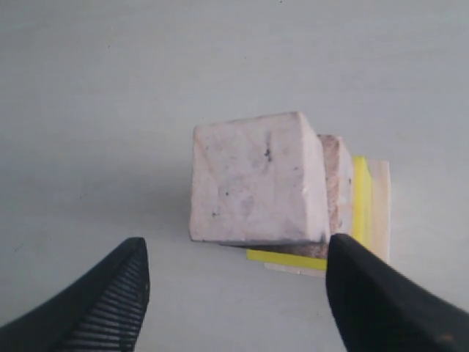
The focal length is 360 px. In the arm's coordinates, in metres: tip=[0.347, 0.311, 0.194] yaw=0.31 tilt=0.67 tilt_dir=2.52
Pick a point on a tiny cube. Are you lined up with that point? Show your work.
Tiny cube: at (253, 180)
Spot straight below the gripper: (293, 249)
Error right in the image ≈ 0.008 m (as if seen from straight overhead; perspective puts the point's pixel left of the landing spot)
Error up in the image ≈ 0.027 m
Image right, in the arm's axes = (cos(yaw), sin(yaw)) = (cos(0.31), sin(0.31)) = (0.952, 0.305)
Image up, in the arm's axes = (-sin(yaw), cos(yaw)) = (-0.305, 0.952)
Move = error right × image right + error up × image up = 0.008 × (0.952, 0.305) + 0.027 × (-0.305, 0.952) = (-0.001, 0.028) m
Target = tip + move = (0.347, 0.311) + (-0.001, 0.028) = (0.346, 0.339) m
Distance to move = √((-0.001)² + 0.028²) = 0.028 m
Lined up (within 0.02 m)? 0.028 ≥ 0.02, so no
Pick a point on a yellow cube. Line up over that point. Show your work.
Yellow cube: at (360, 199)
Spot straight below the gripper: (293, 249)
Error right in the image ≈ 0.033 m
Error up in the image ≈ 0.027 m
Image right, in the arm's axes = (cos(yaw), sin(yaw)) = (cos(0.31), sin(0.31)) = (0.952, 0.305)
Image up, in the arm's axes = (-sin(yaw), cos(yaw)) = (-0.305, 0.952)
Move = error right × image right + error up × image up = 0.033 × (0.952, 0.305) + 0.027 × (-0.305, 0.952) = (0.023, 0.036) m
Target = tip + move = (0.347, 0.311) + (0.023, 0.036) = (0.370, 0.347) m
Distance to move = √(0.023² + 0.036²) = 0.043 m
Lined up already (within 0.02 m)? 0.043 ≥ 0.02, so no
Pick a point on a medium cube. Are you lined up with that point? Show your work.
Medium cube: at (338, 182)
Spot straight below the gripper: (293, 249)
Error right in the image ≈ 0.028 m
Error up in the image ≈ 0.030 m
Image right, in the arm's axes = (cos(yaw), sin(yaw)) = (cos(0.31), sin(0.31)) = (0.952, 0.305)
Image up, in the arm's axes = (-sin(yaw), cos(yaw)) = (-0.305, 0.952)
Move = error right × image right + error up × image up = 0.028 × (0.952, 0.305) + 0.030 × (-0.305, 0.952) = (0.018, 0.037) m
Target = tip + move = (0.347, 0.311) + (0.018, 0.037) = (0.365, 0.348) m
Distance to move = √(0.018² + 0.037²) = 0.041 m
Lined up (within 0.02 m)? 0.041 ≥ 0.02, so no
